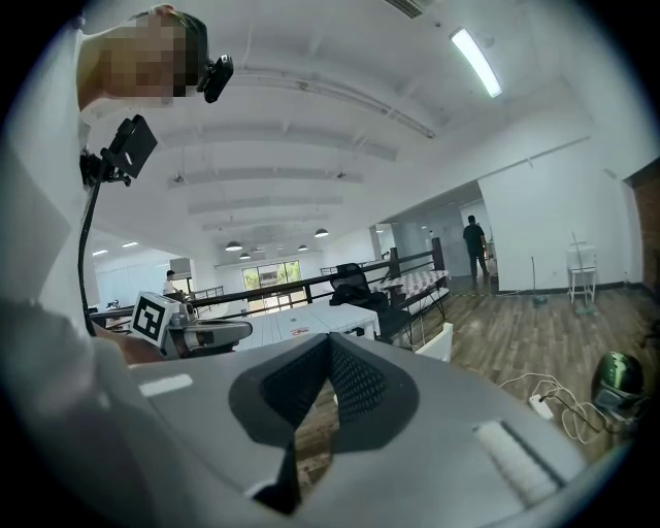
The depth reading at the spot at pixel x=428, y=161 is 2.85 m.
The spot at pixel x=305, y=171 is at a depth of 4.00 m.
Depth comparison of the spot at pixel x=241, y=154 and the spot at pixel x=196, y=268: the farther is the spot at pixel x=196, y=268.
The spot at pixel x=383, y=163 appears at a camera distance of 4.04 m.
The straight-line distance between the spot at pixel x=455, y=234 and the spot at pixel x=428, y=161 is 2.46 m.
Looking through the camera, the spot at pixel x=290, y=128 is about 2.36 m away.
